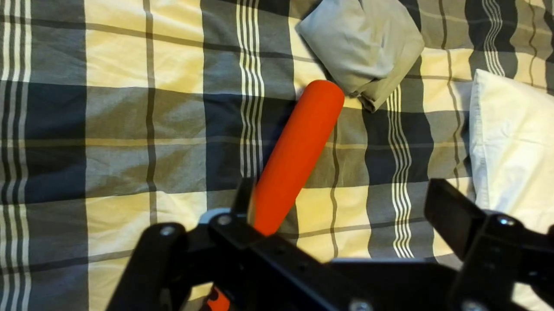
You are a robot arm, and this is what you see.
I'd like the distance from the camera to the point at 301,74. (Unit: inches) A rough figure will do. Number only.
22

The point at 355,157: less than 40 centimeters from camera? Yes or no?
No

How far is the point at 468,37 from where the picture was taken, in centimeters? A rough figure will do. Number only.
76

